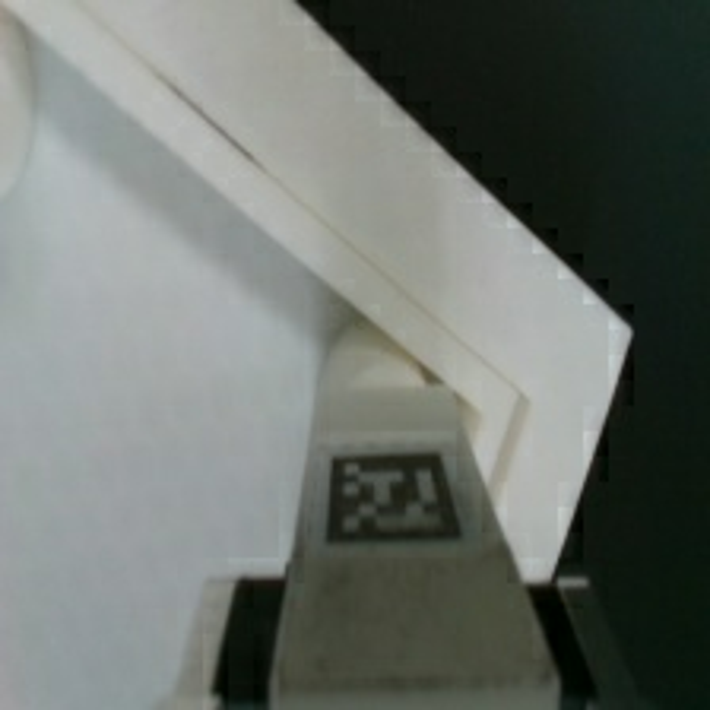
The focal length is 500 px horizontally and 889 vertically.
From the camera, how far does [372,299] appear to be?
115mm

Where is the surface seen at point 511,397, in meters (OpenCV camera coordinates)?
(0.037, 0.007, 0.123)

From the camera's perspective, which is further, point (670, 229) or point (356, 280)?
point (670, 229)

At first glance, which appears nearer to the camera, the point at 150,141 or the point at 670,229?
the point at 150,141

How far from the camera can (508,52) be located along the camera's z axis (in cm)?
13.6

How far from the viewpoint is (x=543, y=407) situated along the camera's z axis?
12.4 centimetres

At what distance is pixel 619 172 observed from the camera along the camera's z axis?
145 mm

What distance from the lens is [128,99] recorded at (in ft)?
0.336

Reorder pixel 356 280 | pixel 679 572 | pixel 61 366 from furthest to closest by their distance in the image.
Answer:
pixel 679 572 > pixel 61 366 > pixel 356 280

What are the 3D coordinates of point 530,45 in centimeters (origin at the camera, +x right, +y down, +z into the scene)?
(4.6, -4.6, 13.7)

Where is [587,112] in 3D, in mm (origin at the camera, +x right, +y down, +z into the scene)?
(64, -37, 141)

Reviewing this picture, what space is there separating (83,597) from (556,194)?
15.1 centimetres

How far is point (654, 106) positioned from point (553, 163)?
0.031 m

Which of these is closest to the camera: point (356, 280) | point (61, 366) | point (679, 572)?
point (356, 280)

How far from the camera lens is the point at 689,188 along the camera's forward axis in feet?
0.485

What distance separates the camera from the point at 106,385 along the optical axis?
13.6 cm

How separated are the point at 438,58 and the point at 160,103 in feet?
0.234

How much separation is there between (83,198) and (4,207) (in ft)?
0.064

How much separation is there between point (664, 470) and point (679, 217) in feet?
0.151

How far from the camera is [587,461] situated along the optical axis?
0.128 metres

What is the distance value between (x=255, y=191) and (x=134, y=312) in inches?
1.87

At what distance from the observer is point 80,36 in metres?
0.100

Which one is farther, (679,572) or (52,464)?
(679,572)
